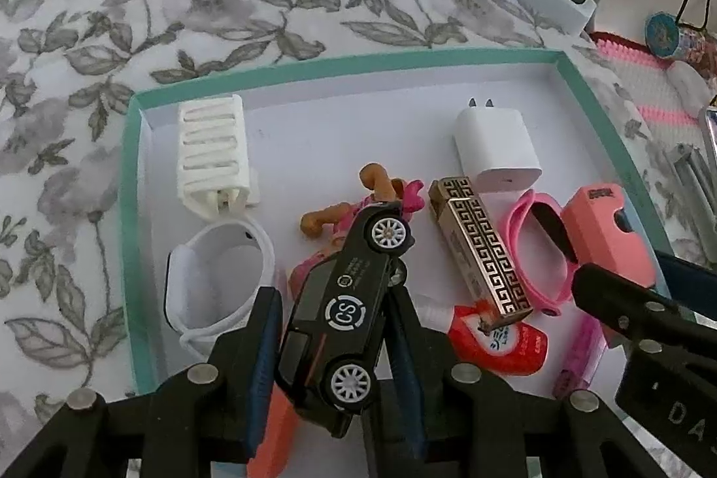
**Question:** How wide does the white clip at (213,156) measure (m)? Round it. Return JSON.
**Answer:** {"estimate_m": 0.03}

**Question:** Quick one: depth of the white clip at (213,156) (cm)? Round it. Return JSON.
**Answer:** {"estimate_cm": 16}

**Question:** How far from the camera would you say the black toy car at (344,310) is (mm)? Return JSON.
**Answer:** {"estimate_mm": 104}

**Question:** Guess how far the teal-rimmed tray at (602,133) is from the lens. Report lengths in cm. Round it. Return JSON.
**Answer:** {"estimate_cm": 23}

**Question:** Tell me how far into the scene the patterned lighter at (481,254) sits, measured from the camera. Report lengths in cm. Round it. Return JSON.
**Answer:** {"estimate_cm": 17}

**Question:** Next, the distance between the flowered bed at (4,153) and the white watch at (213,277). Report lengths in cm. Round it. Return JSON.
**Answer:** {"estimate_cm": 19}

